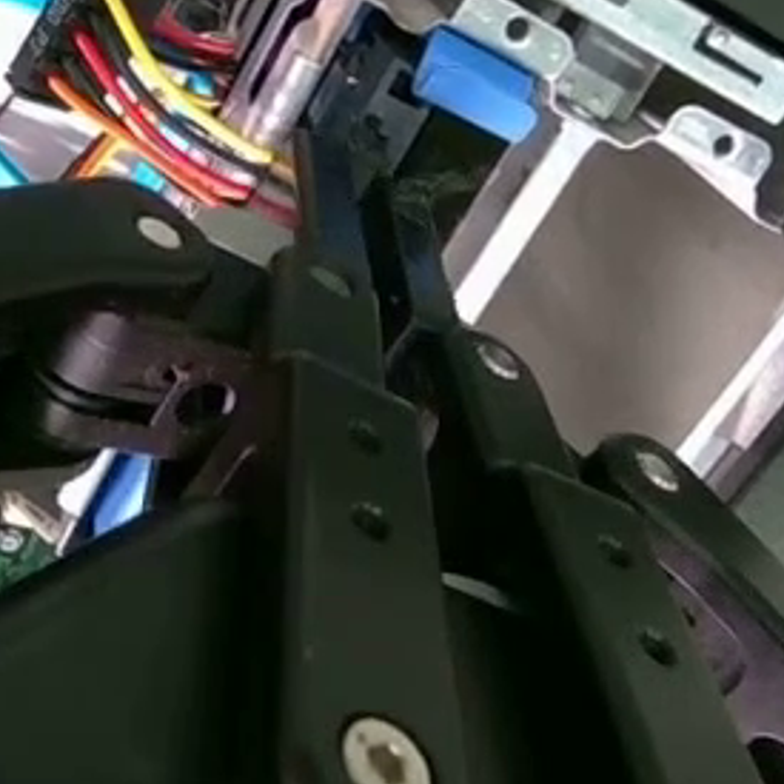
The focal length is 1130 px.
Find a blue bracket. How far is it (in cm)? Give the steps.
Pixel: (477, 86)
Opposite edges: (421, 59), (535, 112)
Size in the image = √((535 - 421)² + (112 - 59)²) = 126 px
Physical size ≈ 1.7 cm
Distance = focal length · physical size / size in the image = 1130 · 1.7 / 126 = 15.2 cm
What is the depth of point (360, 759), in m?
0.063
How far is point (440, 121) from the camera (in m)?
0.160
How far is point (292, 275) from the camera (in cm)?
12.2
